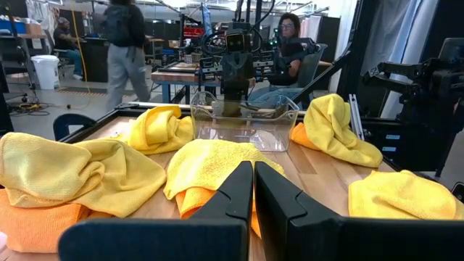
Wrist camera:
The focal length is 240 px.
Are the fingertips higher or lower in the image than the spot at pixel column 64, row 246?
higher
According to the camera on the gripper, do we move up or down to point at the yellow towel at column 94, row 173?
down
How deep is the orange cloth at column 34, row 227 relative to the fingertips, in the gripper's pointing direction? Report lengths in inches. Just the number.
4.4
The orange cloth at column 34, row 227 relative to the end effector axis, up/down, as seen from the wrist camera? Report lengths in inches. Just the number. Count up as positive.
-5.3
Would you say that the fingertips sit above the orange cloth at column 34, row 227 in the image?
yes
